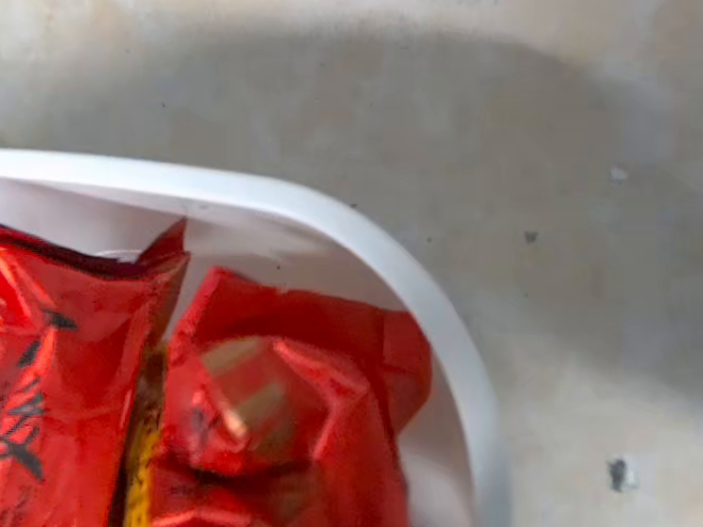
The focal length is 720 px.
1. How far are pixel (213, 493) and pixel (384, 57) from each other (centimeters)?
11.7 centimeters
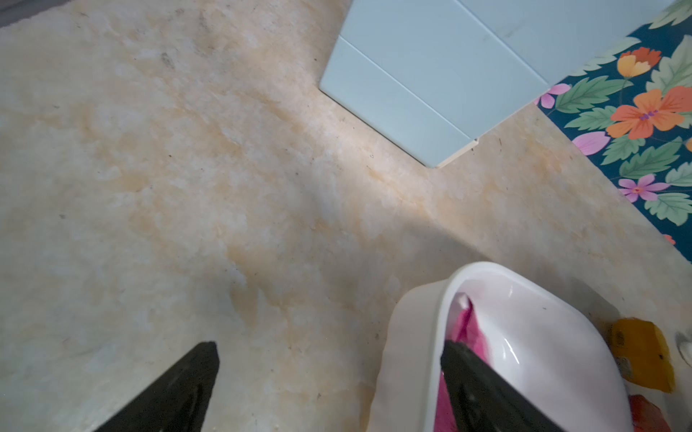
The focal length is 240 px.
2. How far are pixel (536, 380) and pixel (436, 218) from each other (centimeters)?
13.9 centimeters
